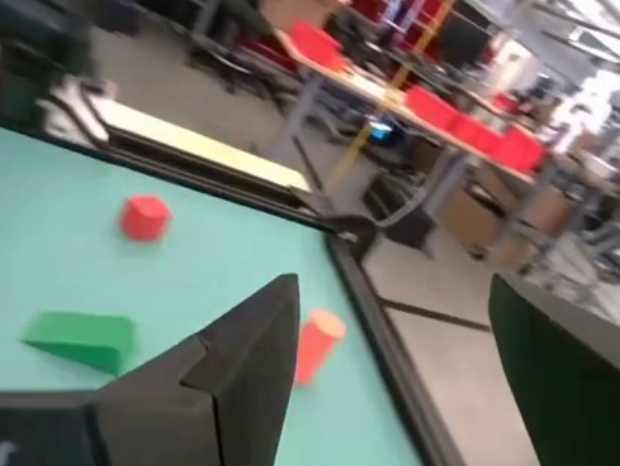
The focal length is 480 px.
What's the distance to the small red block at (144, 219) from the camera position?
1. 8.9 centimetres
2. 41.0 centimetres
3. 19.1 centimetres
2
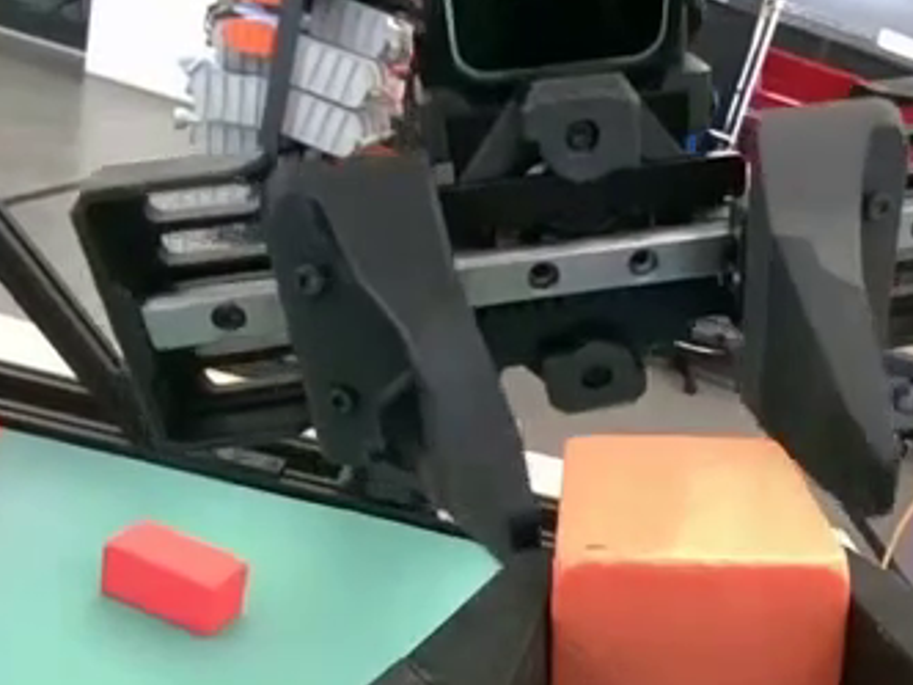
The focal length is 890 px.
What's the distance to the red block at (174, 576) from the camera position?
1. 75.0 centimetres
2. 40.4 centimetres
2
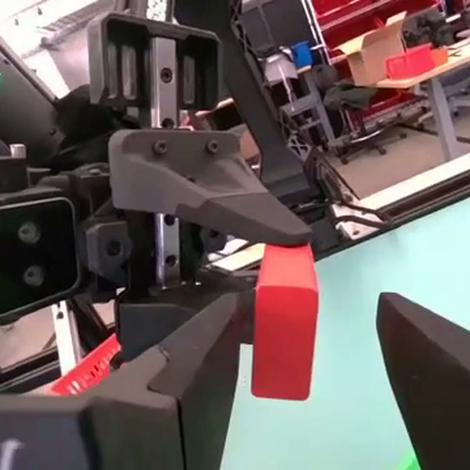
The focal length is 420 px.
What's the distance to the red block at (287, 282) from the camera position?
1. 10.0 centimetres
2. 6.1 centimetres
1
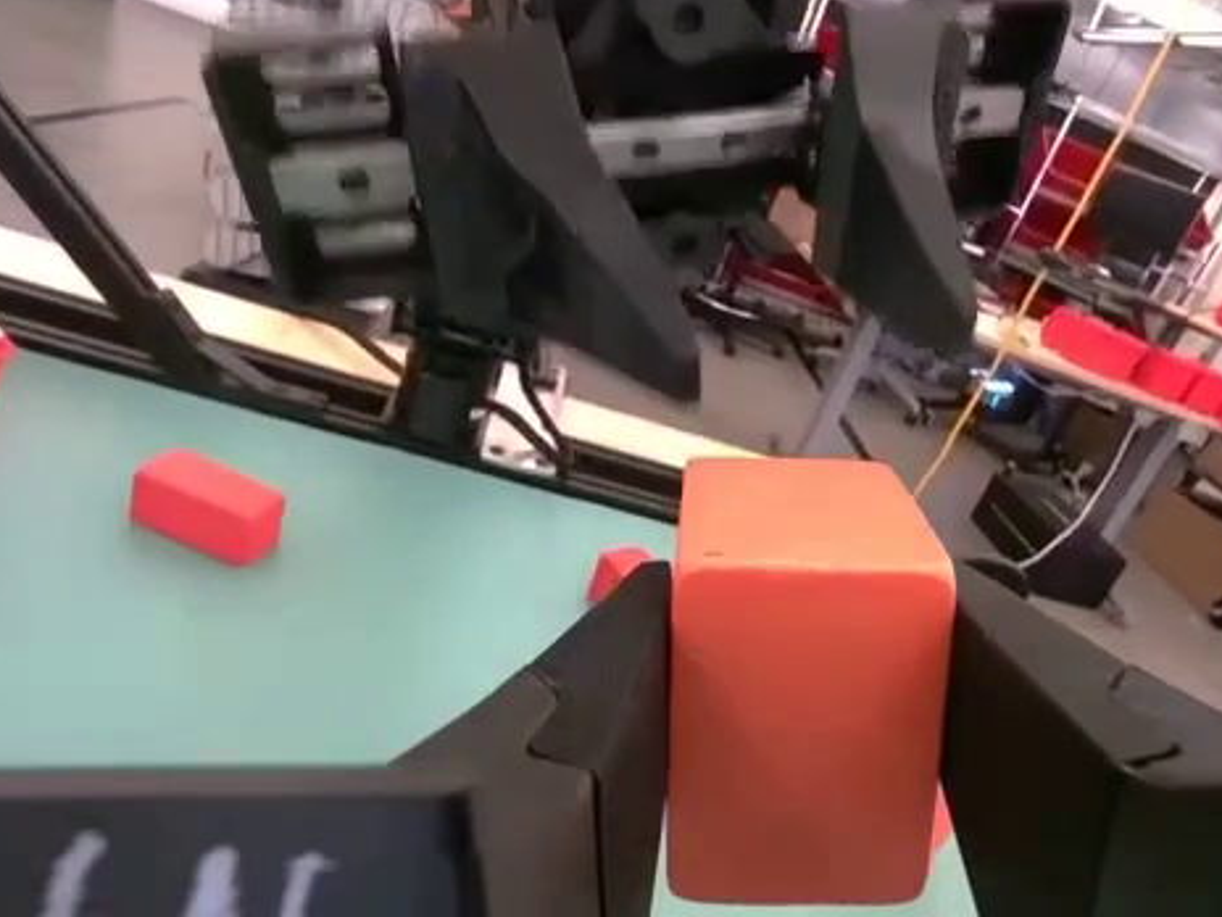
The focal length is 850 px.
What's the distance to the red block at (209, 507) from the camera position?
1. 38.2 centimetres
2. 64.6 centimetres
1
